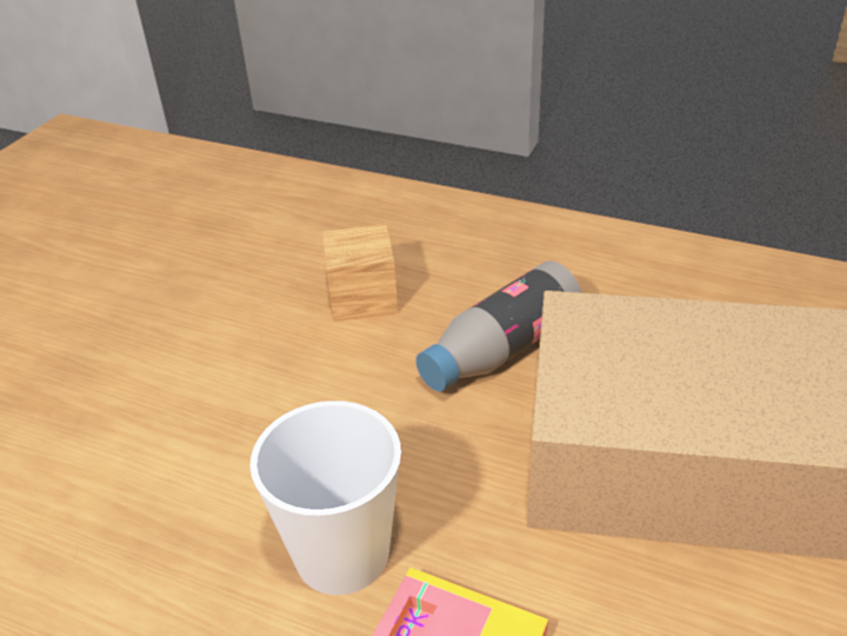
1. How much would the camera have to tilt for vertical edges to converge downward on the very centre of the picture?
51°.
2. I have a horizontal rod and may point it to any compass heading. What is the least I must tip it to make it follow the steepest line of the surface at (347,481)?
82°.
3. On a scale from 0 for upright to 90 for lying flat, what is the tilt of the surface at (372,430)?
8°.
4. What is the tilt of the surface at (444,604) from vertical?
90°.
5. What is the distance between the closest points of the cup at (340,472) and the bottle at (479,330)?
10.1 centimetres.
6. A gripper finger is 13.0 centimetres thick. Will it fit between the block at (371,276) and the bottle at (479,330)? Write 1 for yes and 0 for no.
0
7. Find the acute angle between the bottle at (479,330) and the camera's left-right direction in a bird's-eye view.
42°.
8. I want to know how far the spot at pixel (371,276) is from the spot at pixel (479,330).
10.6 centimetres.
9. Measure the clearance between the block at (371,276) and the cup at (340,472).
17.9 centimetres.
